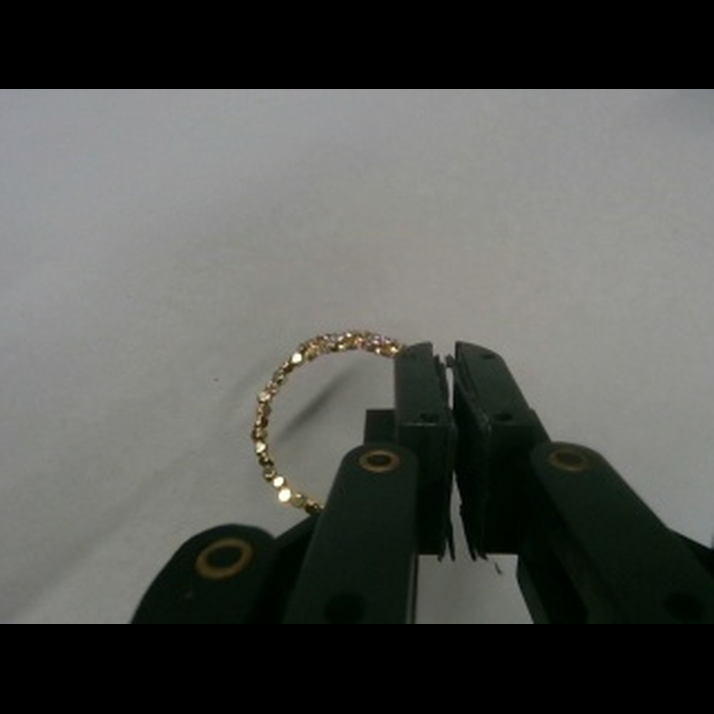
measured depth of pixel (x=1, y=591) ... 11.4 cm
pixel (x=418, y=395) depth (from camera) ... 8.6 cm
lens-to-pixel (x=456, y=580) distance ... 11.3 cm
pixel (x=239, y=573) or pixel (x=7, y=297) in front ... pixel (x=239, y=573)
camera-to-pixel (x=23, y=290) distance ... 14.7 cm
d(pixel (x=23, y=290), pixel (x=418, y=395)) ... 12.6 cm
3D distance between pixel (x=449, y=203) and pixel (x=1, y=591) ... 15.9 cm
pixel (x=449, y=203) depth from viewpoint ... 16.1 cm
